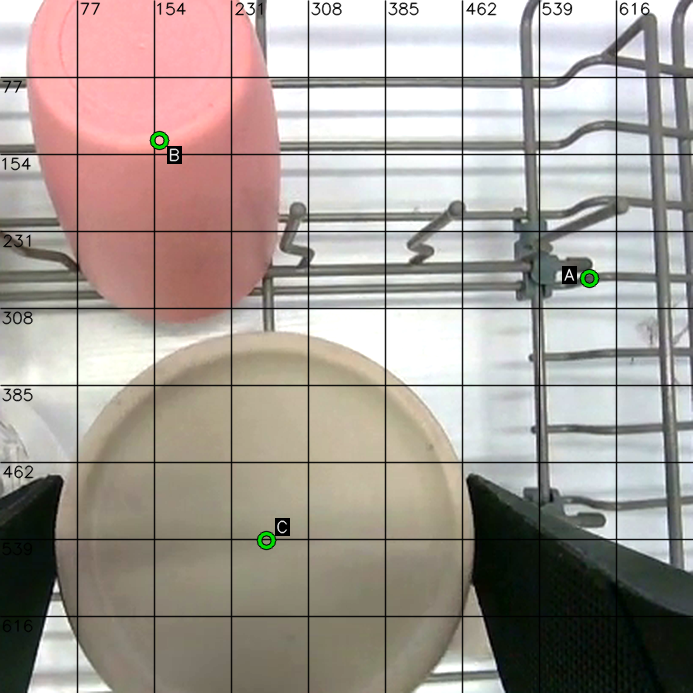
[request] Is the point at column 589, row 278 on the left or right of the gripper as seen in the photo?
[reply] Right.
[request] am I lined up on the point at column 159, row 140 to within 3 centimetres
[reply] no
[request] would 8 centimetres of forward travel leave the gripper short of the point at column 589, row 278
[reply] yes
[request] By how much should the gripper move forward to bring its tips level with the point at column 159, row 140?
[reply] Around 5.7 centimetres to go.
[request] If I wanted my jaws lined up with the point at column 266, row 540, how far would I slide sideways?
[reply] 0.2 centimetres to the right, more or less.
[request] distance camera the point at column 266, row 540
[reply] About 12.1 centimetres from the camera.
